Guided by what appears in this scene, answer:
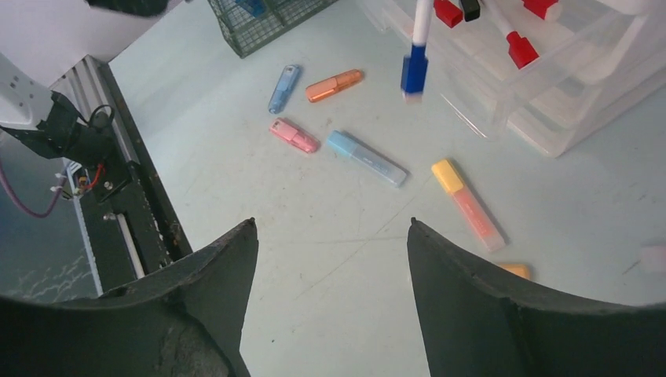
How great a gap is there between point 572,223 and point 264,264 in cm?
35.3

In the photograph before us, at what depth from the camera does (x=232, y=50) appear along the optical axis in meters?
0.608

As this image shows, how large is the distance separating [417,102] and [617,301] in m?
0.301

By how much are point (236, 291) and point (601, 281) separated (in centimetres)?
35.6

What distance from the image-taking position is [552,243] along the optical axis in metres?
0.342

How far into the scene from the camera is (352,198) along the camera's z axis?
43.1 centimetres

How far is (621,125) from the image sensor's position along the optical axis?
0.362 meters

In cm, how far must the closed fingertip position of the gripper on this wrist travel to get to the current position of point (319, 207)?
29.2

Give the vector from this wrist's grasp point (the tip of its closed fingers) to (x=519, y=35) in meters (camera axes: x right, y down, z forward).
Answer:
(0.159, -0.147, 0.137)

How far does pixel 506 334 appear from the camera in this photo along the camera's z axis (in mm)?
63

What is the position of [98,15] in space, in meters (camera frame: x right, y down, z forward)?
(-0.512, -0.374, 0.722)

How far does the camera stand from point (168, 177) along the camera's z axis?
1.793 feet

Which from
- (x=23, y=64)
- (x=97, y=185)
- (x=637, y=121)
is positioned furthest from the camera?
(x=23, y=64)

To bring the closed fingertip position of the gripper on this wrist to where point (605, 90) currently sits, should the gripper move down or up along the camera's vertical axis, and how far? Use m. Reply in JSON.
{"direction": "up", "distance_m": 0.097}

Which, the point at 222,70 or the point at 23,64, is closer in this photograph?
the point at 222,70

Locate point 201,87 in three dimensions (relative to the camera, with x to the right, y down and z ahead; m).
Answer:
(-0.238, -0.179, 0.598)

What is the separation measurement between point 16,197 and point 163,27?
0.440 metres

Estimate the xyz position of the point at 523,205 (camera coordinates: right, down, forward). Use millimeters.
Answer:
(203, 18, 364)

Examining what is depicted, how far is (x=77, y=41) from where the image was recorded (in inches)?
28.87

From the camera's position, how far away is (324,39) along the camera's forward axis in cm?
54.5

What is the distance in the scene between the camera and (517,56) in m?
0.270

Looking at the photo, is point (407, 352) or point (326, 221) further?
point (326, 221)

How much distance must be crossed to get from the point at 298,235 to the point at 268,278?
6.6cm

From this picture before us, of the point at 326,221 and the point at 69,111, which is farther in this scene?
the point at 69,111

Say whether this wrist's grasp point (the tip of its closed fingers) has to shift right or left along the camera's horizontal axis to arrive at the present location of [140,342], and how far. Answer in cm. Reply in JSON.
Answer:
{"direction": "left", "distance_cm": 3.2}

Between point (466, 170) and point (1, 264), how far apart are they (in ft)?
2.577

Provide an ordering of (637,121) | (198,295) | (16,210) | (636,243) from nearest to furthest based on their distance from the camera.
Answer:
(198,295), (636,243), (637,121), (16,210)
